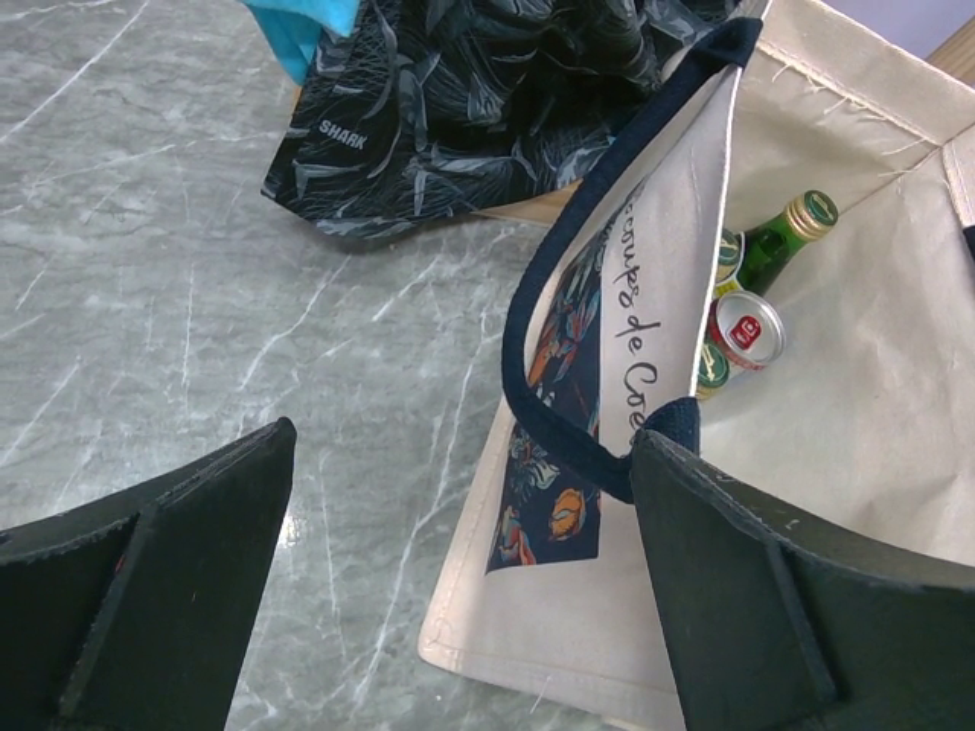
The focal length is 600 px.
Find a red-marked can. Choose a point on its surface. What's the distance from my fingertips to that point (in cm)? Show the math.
Where the fingertips would meet: pixel (461, 440), depth ≈ 14.9 cm
Red-marked can: pixel (747, 328), depth ≈ 36.4 cm
Forward = object depth − fingertip depth = 36.4 − 14.9 = 21.5 cm
Right of the fingertips ≈ 16.6 cm
Down from the fingertips ≈ -4.3 cm
Distance = √(forward² + right² + down²) = √(21.5² + 16.6² + (-4.3)²) = 27.5 cm
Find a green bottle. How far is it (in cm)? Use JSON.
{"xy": [808, 220], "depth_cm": 34.5}
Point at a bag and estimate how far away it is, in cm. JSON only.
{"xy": [855, 430], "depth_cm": 32.8}
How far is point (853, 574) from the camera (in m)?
0.061
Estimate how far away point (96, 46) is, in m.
0.449
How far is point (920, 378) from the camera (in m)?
0.303
